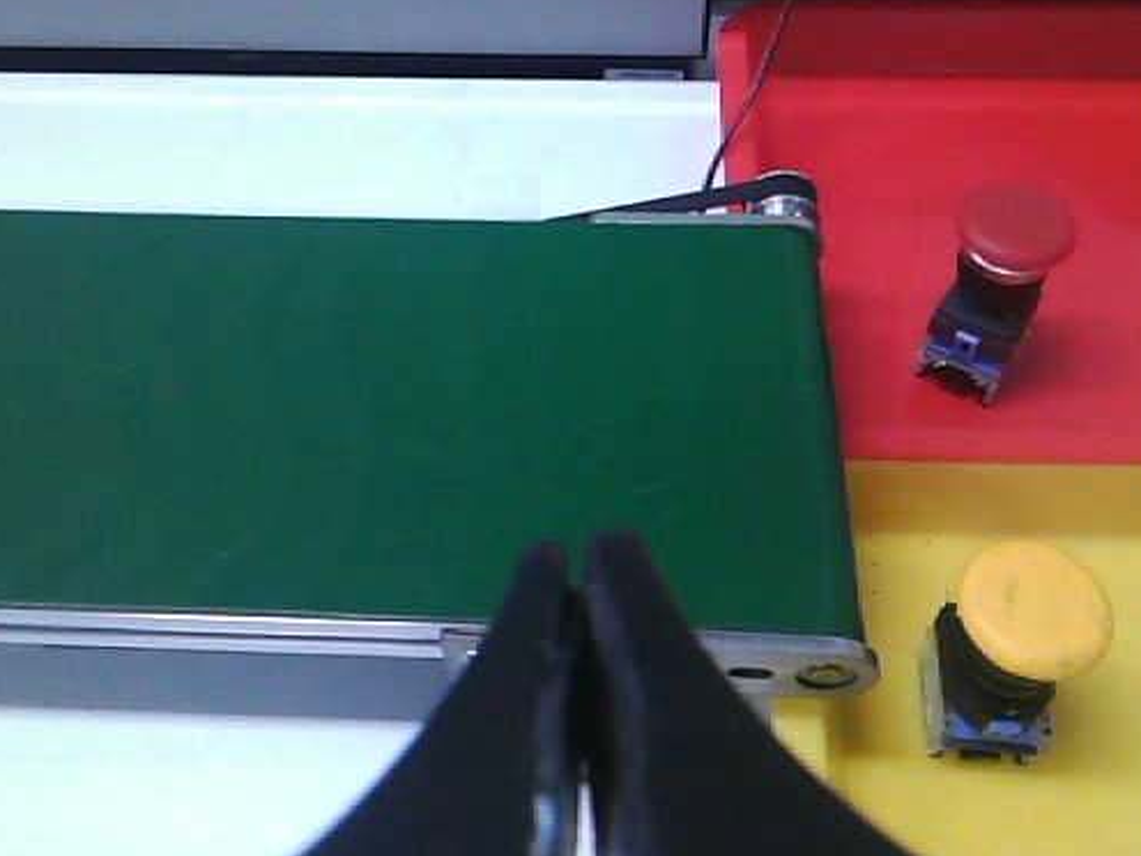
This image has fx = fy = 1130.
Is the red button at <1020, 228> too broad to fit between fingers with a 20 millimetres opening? yes
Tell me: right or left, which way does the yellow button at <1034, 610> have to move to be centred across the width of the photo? left
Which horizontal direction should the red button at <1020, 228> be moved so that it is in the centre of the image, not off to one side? left
